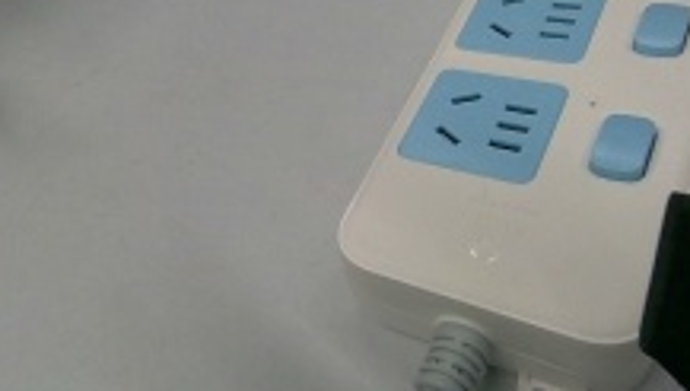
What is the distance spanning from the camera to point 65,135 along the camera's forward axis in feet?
0.86

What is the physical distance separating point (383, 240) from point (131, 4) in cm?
20.7

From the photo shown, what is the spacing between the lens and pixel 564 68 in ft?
0.61

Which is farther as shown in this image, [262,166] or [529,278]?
[262,166]

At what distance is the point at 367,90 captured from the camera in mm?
241

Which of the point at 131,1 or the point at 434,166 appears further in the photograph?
the point at 131,1

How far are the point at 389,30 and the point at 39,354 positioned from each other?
0.17 meters

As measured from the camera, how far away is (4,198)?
0.813 feet

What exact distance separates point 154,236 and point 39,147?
0.260ft

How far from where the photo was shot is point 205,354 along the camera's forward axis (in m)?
0.19

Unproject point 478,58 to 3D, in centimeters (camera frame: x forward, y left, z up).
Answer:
(19.5, -3.6, 3.8)

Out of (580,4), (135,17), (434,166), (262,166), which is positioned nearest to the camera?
(434,166)

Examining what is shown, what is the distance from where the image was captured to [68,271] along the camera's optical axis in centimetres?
21.9

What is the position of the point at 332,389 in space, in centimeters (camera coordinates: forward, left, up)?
(17.8, 0.4, -4.9)

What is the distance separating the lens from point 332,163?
0.734 feet

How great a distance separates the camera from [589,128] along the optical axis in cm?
17.4

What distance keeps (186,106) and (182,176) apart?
1.42 inches

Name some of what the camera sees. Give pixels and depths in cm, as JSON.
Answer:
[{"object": "power strip", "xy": [535, 122], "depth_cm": 17.8}]
